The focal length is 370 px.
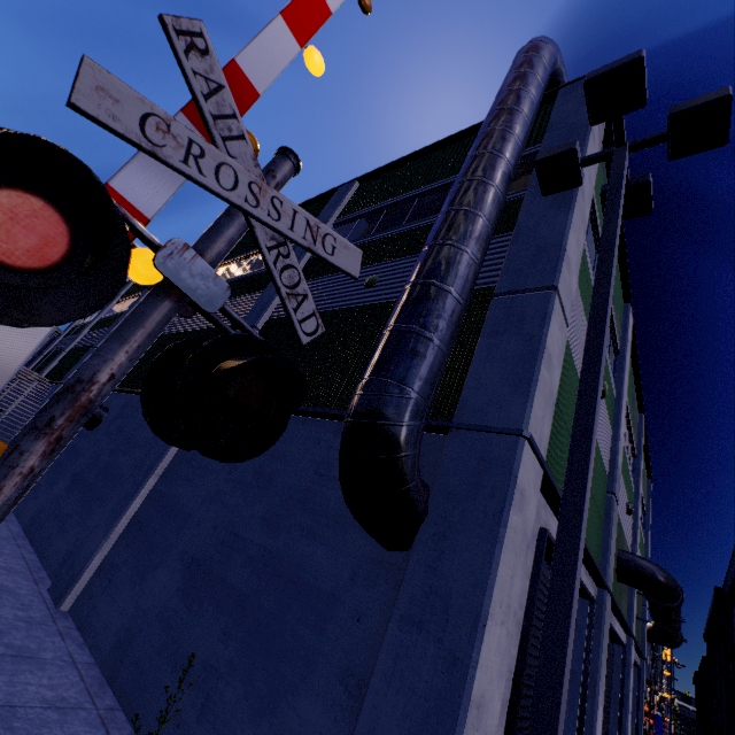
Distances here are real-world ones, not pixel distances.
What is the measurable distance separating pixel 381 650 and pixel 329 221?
12.3 meters

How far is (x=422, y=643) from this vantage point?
142 inches

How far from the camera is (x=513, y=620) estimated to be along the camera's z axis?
404 centimetres

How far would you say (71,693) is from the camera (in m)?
5.11

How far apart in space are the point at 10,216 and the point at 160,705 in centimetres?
643

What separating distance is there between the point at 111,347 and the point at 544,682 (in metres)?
3.46

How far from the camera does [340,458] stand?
4.29 meters

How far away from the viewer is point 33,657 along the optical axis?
548cm

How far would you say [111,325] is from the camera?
23.6 meters

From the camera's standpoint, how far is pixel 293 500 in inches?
235

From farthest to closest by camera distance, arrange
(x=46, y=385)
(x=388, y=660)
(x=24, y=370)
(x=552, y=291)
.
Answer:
1. (x=46, y=385)
2. (x=24, y=370)
3. (x=552, y=291)
4. (x=388, y=660)

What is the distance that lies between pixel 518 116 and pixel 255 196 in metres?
7.15

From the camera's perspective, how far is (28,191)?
1452mm

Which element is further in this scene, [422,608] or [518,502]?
[518,502]

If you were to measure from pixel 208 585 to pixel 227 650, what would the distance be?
3.80 ft

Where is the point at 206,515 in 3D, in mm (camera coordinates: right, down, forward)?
(-3039, 2780, 6922)

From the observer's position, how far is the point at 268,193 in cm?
241

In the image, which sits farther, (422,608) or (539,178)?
(539,178)

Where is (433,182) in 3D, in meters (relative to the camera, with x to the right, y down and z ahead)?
(1.92, -5.38, 10.66)

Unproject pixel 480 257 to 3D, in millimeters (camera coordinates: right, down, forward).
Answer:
(1725, -1673, 5605)

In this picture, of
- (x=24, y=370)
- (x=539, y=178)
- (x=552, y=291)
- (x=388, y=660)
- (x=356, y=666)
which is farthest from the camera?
(x=24, y=370)

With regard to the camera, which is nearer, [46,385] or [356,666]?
[356,666]

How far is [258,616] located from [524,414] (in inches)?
175
